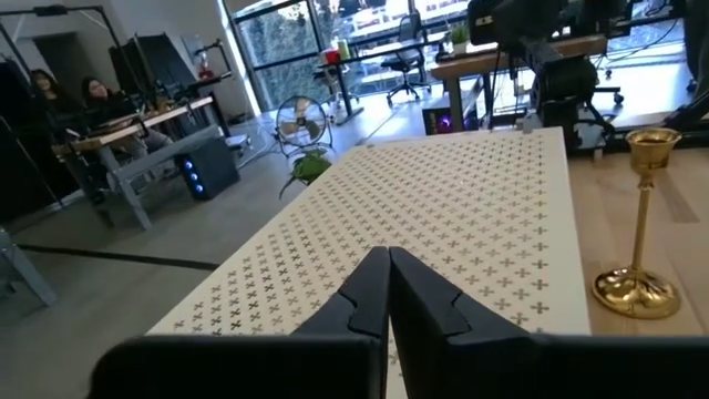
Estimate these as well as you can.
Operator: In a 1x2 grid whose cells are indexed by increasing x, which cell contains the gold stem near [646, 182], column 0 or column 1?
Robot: column 1
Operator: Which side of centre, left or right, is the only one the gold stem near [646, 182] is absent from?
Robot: left
